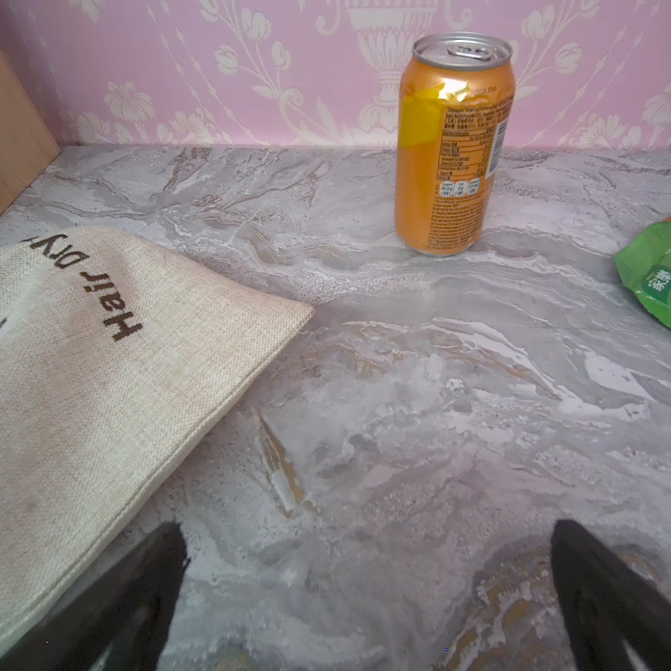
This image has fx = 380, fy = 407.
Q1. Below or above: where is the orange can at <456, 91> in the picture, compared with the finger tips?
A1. above

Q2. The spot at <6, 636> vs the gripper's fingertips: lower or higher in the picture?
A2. lower

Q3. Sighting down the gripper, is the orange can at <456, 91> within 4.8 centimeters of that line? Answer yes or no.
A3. no

